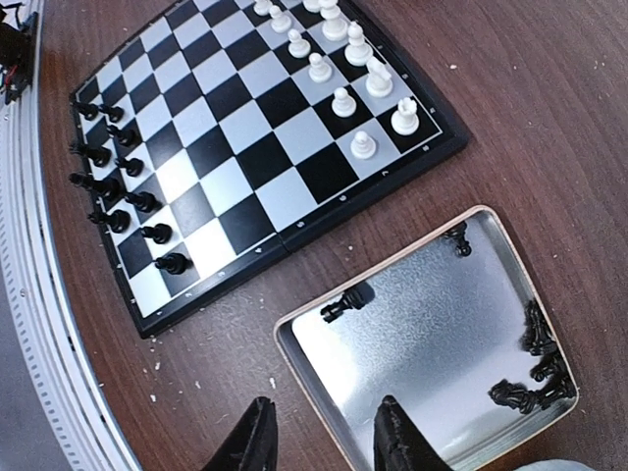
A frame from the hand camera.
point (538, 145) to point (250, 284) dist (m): 0.236
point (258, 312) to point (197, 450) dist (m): 0.143
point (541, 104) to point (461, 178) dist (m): 0.097
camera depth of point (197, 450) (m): 0.230
